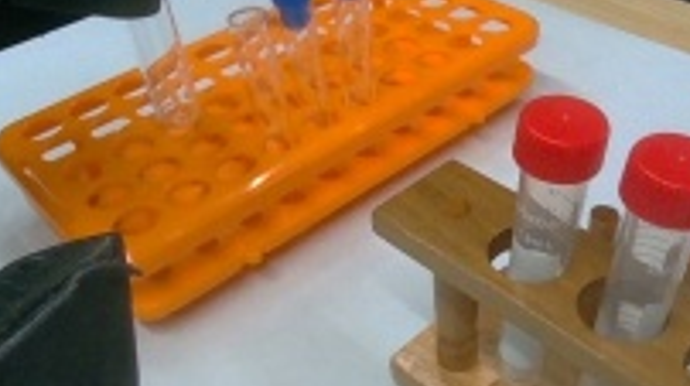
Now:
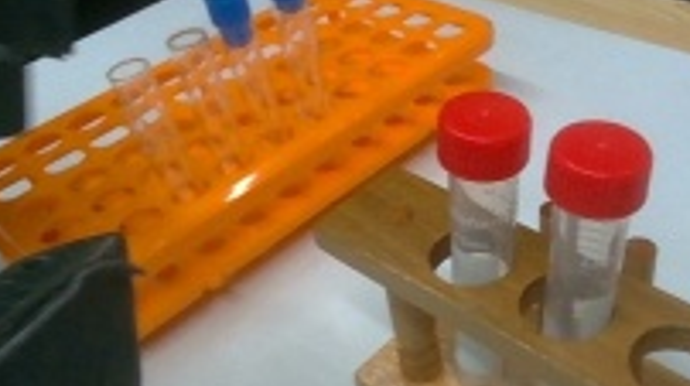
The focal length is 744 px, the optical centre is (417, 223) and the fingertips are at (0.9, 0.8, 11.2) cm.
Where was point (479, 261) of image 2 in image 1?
[538, 259]
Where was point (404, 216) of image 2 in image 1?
[462, 210]
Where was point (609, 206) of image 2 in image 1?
[685, 217]
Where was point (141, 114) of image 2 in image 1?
[190, 85]
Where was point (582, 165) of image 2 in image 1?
[661, 176]
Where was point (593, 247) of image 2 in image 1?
[653, 254]
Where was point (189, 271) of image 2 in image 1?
[230, 245]
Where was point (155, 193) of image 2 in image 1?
[199, 165]
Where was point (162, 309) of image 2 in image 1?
[201, 281]
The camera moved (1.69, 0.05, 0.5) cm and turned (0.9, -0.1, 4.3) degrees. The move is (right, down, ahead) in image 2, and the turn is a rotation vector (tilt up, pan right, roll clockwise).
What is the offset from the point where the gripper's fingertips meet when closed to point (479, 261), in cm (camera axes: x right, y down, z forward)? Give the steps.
Match in image 1: (538, 259)
Lens distortion: small
Without the rotation = (538, 259) rotated by (-0.9, 0.1, -4.3) degrees = (542, 261)
Disparity in x = 542 - 479 = 63 px
Pixels from centre = 542 - 417 = 125 px
Depth = (focal length * move right - pixels from centre * move ahead) / disparity = (744 * 1.69 - 125 * 0.5) / 63 = (1257.36 - 62.5) / 63 = 1194.86 / 63 = 19.0 cm
Right of the camera = (x - centre x) * depth / focal length = (479 - 417) * 19.0 / 744 = 1.6 cm
Down from the camera = (y - centre y) * depth / focal length = (261 - 223) * 19.0 / 744 = 1.0 cm
From the fingertips = (right, down, depth) - fingertips = (1.6, 1.0, 19.0) - (0.9, 0.8, 11.2) = (0.7, 0.2, 7.8) cm
Is that point where the fingertips would close? no
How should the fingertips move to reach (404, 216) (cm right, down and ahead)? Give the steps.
Match in image 1: (462, 210)
Lens distortion: small
Without the rotation = (462, 210) rotated by (-0.9, 0.1, -4.3) degrees = (463, 218)
Disparity in x = 463 - 404 = 59 px
Pixels from centre = 463 - 417 = 46 px
Depth = (focal length * move right - pixels from centre * move ahead) / disparity = (744 * 1.69 - 46 * 0.5) / 59 = (1257.36 - 23) / 59 = 1234.36 / 59 = 20.9 cm
Right of the camera = (x - centre x) * depth / focal length = (404 - 417) * 20.9 / 744 = -0.4 cm
Down from the camera = (y - centre y) * depth / focal length = (216 - 223) * 20.9 / 744 = -0.2 cm
From the fingertips = (right, down, depth) - fingertips = (-0.4, -0.2, 20.9) - (0.9, 0.8, 11.2) = (-1.3, -1.0, 9.7) cm
Is that point where the fingertips would close? no
